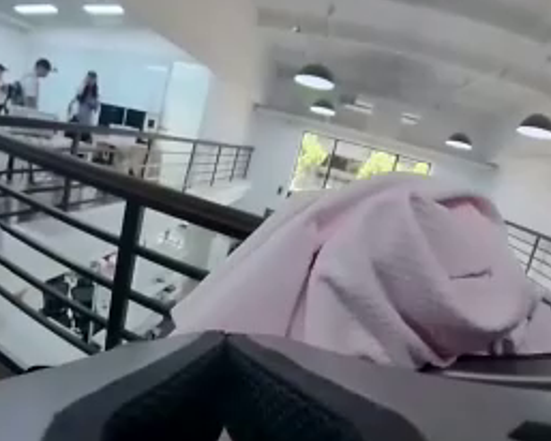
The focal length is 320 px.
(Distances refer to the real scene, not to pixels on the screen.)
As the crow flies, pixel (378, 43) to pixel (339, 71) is 4.3 ft.
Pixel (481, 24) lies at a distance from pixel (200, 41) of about 13.0 ft.
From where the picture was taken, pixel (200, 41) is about 12.5 ft away.
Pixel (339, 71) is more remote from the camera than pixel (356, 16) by 5.5 ft.
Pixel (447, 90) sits 19.6 ft from the camera.
